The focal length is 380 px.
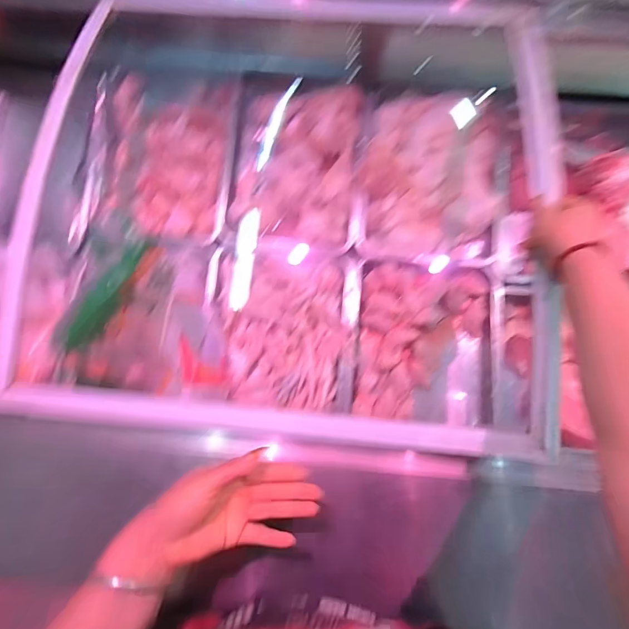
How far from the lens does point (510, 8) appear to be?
2.093 ft

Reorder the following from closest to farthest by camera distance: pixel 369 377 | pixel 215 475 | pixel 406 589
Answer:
pixel 215 475 → pixel 406 589 → pixel 369 377

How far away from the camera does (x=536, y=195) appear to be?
20.04 inches

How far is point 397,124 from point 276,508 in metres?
0.752

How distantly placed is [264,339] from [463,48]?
0.711 metres

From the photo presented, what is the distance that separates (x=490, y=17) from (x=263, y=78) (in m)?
0.444

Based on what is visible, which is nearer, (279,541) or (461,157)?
(279,541)

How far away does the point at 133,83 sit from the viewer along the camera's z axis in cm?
81.2

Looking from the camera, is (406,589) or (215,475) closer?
(215,475)

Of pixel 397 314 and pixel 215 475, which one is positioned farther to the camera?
pixel 397 314

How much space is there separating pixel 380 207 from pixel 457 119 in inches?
9.09

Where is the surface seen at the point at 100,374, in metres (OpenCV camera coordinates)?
(-0.389, 0.109, 0.682)

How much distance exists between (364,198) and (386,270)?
0.156 meters

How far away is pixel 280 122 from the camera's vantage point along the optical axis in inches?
31.73

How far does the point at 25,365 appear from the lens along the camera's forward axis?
2.289 ft

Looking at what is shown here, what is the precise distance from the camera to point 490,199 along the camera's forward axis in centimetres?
77.6

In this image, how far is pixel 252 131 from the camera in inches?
32.10

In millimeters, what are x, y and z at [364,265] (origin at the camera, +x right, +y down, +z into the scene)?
(104, -102, 776)

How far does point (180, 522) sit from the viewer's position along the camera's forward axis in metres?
0.342

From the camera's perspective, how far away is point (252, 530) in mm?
383

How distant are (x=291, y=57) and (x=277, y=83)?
0.196 ft

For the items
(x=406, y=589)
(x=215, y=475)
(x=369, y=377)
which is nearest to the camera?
(x=215, y=475)

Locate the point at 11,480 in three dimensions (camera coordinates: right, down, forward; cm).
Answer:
(-40.8, 22.4, 50.7)
